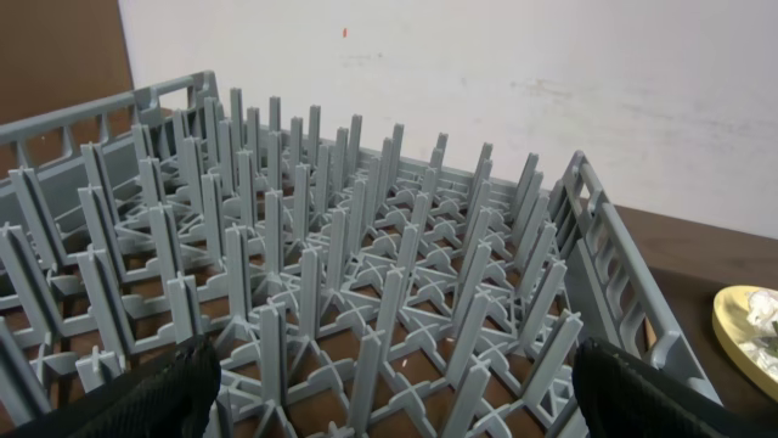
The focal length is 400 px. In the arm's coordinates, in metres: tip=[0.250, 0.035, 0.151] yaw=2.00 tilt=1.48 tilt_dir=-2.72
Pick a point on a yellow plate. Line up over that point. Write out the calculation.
Yellow plate: at (733, 329)
Spot straight below the gripper: below the image
Error right in the image ≈ 0.340 m
Error up in the image ≈ 0.192 m
Image right, in the arm's axes = (cos(yaw), sin(yaw)) = (cos(2.00), sin(2.00)) = (-0.416, 0.909)
Image up, in the arm's axes = (-sin(yaw), cos(yaw)) = (-0.909, -0.416)
Move = error right × image right + error up × image up = 0.340 × (-0.416, 0.909) + 0.192 × (-0.909, -0.416) = (-0.316, 0.229) m
New position = tip + move = (0.250, 0.035) + (-0.316, 0.229) = (-0.066, 0.264) m
Distance to move = √((-0.316)² + 0.229²) = 0.390 m
Lined up to begin with (within 0.02 m)? 0.390 ≥ 0.02, so no
